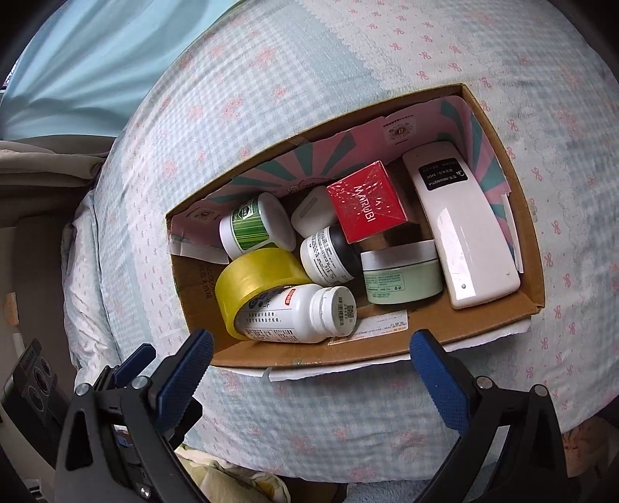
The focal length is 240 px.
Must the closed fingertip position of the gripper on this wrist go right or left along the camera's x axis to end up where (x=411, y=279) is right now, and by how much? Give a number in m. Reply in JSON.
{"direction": "right", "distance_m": 0.076}

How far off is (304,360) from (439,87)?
0.227 metres

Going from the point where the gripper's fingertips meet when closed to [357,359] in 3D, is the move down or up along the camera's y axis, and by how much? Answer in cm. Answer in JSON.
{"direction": "down", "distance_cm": 2.8}

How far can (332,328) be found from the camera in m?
0.171

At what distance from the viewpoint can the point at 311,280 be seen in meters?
0.217

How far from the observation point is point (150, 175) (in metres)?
0.408

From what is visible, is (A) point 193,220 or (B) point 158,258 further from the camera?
(B) point 158,258

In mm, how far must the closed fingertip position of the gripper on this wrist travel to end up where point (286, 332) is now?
64

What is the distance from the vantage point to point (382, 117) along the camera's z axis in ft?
0.463

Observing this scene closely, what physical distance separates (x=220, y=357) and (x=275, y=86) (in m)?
0.357

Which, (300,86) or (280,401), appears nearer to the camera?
(300,86)

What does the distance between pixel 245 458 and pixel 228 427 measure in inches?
3.50

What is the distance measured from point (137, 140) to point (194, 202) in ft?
1.574

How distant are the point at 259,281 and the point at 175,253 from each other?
4.59 inches

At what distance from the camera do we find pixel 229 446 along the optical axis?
0.374 meters

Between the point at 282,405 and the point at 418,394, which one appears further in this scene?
the point at 282,405

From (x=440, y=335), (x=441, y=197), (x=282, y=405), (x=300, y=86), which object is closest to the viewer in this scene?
(x=440, y=335)

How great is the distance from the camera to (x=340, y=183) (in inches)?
5.74

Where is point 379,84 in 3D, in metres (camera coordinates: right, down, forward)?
(0.082, -0.212, 0.211)

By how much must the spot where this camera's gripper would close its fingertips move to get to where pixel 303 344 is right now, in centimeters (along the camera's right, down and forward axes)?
(-0.7, 3.3, 6.9)

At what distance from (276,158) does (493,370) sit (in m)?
0.306

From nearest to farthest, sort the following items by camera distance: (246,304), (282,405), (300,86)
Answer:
(246,304) < (300,86) < (282,405)

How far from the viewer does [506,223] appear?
0.126 metres

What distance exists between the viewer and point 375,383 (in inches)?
9.52

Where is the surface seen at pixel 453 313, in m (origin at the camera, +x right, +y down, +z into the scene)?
(0.103, 0.035, 0.146)

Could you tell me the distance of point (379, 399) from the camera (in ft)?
0.789

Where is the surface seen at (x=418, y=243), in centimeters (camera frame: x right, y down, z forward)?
(8.2, -1.6, 16.7)
